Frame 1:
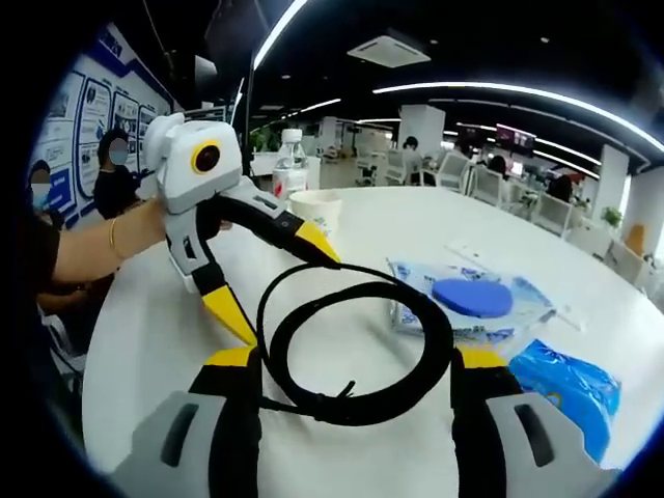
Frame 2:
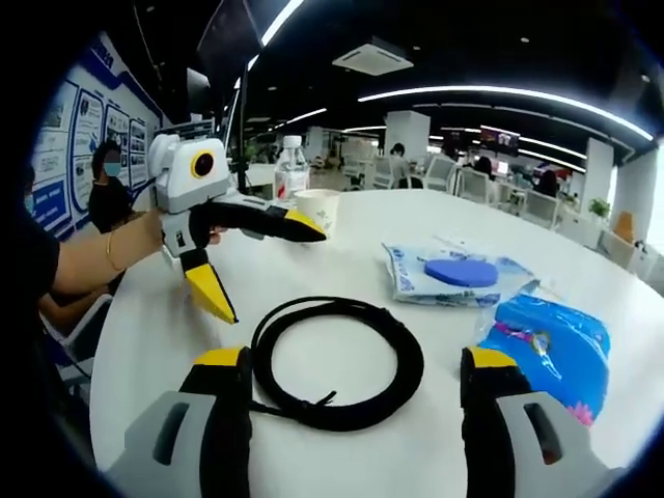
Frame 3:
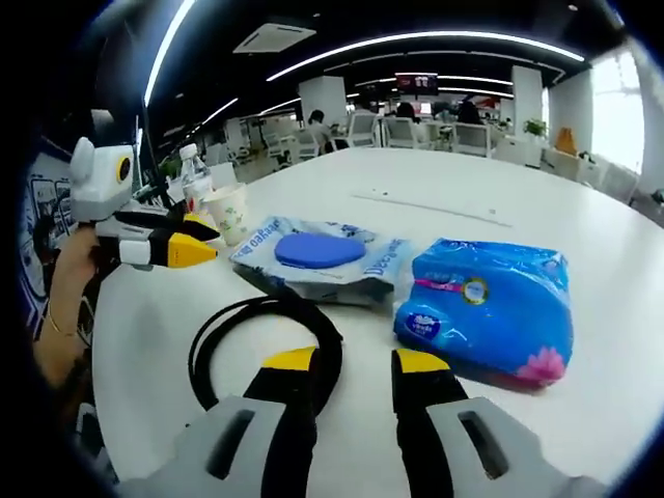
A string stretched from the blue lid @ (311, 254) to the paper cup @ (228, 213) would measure 15.7 cm.
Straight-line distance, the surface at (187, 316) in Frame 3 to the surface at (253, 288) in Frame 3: 9.3 cm.
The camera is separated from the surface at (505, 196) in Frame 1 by 199.8 cm.
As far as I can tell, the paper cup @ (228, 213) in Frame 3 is 27.8 cm from the camera.
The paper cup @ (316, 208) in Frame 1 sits 26.0 cm from the camera.
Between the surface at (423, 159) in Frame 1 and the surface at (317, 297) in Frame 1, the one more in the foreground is the surface at (317, 297) in Frame 1.
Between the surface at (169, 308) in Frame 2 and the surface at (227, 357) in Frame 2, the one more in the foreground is the surface at (227, 357) in Frame 2.
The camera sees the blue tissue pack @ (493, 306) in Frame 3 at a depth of 11.4 cm.
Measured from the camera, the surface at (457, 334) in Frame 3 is 12.1 cm away.
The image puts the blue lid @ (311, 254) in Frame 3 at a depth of 22.9 cm.
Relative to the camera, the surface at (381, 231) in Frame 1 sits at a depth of 41.2 cm.
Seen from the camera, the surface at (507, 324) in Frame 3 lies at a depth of 10.6 cm.
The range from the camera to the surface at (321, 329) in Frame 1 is 19.4 cm.
